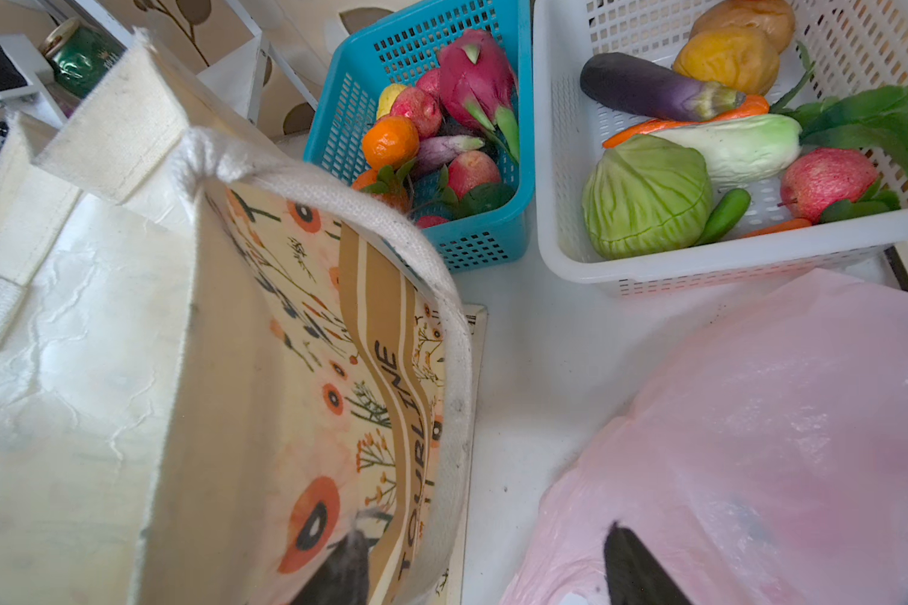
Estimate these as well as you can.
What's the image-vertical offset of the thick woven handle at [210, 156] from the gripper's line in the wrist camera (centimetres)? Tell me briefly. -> 7.5 cm up.
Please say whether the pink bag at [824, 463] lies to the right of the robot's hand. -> Yes
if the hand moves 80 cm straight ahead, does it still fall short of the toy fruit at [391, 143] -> No
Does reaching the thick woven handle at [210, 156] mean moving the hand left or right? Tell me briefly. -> Hmm, left.
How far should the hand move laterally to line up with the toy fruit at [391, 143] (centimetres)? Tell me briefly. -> Something like 9.5 cm to the left.
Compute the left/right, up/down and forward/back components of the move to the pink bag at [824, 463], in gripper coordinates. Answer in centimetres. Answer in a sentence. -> Move the gripper 18.9 cm to the right, 7.9 cm down and 10.4 cm forward.
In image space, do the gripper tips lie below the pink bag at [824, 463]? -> Yes.
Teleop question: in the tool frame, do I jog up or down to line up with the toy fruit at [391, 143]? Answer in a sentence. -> The gripper should go up.
